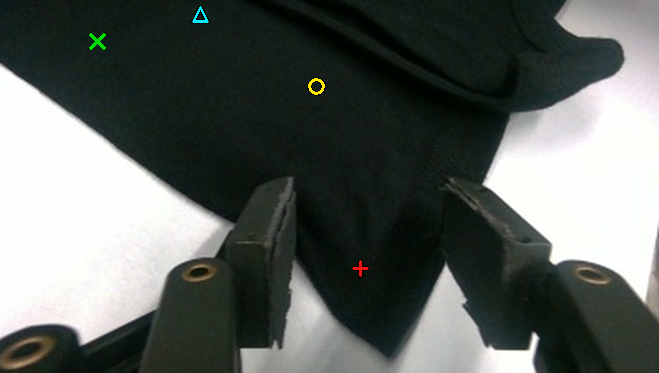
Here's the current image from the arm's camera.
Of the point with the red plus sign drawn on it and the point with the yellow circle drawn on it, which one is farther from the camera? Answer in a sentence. The point with the yellow circle drawn on it is deeper.
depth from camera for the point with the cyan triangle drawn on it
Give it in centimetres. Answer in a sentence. Its depth is about 14.4cm.
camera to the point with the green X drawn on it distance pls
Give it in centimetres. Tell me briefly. Roughly 13.1cm from the viewpoint.
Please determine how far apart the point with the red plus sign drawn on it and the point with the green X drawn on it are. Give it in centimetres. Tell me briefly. Roughly 11.8cm.
